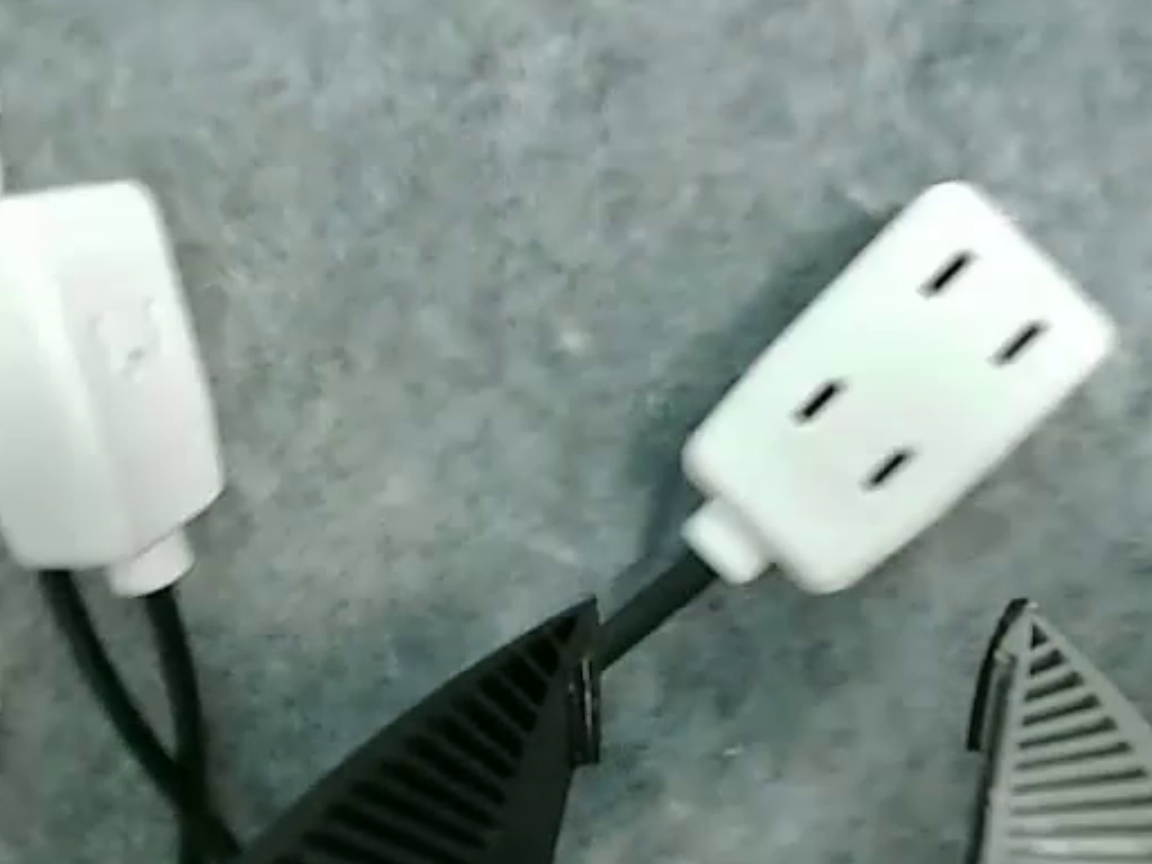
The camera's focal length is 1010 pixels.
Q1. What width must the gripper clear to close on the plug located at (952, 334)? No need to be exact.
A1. 3 cm.

